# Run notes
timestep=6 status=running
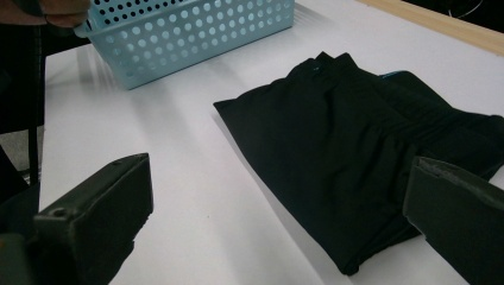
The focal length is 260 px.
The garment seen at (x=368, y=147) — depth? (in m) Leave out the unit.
0.211
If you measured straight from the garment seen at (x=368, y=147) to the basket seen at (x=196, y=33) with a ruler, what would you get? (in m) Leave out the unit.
0.252
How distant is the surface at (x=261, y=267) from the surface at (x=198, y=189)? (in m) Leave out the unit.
0.086
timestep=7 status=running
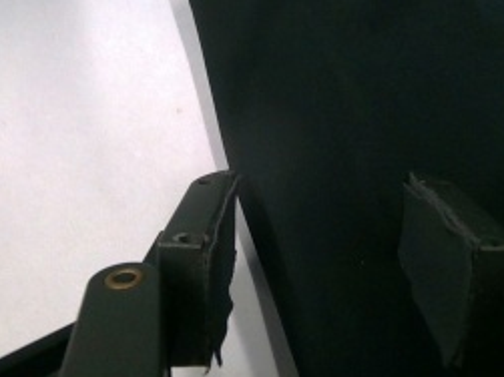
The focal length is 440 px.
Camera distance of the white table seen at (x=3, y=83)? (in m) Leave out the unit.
0.144
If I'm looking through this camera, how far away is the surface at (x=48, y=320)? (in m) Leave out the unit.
0.112
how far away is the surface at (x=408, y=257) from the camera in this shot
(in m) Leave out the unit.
0.086
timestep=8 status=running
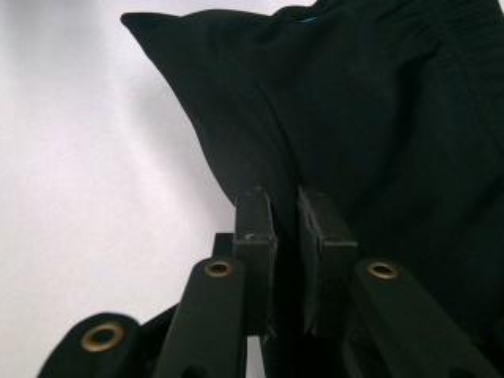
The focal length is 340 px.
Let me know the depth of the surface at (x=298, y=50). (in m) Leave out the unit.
0.146
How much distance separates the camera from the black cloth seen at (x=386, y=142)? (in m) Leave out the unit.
0.123
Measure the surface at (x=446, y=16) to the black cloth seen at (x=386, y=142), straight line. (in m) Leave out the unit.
0.080
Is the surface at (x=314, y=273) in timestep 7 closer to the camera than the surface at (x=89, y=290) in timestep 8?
Yep
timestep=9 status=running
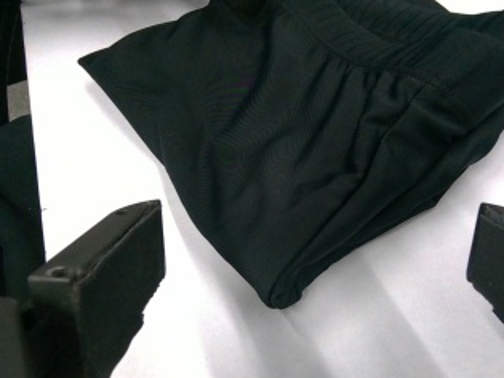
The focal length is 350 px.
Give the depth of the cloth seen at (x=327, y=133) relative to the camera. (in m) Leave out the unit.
0.145
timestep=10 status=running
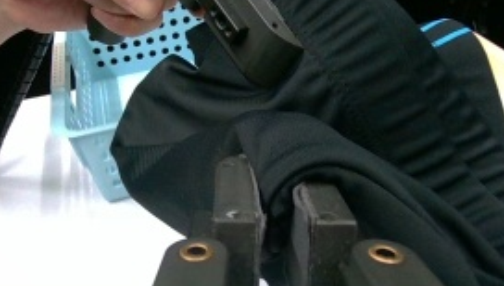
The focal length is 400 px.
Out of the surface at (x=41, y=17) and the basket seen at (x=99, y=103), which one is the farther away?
basket seen at (x=99, y=103)
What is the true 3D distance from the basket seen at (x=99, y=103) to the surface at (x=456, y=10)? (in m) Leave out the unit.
1.266
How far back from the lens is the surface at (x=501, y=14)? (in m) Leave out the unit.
1.268
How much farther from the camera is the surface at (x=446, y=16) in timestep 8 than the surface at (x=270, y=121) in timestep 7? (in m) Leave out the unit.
0.053
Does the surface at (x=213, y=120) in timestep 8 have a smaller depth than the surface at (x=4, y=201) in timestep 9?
Yep
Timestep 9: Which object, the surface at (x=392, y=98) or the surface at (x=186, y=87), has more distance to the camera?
surface at (x=186, y=87)
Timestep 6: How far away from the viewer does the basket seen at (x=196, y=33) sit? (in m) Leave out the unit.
0.334
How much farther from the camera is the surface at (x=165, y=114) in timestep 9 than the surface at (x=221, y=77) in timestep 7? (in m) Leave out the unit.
0.072
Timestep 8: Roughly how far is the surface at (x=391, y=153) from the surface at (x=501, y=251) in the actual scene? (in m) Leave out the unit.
0.044
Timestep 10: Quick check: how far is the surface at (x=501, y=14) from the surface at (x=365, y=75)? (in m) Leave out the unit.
1.409
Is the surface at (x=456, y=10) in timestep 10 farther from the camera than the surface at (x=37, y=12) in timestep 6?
Yep
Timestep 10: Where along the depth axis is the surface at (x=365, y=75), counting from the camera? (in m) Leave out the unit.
0.113
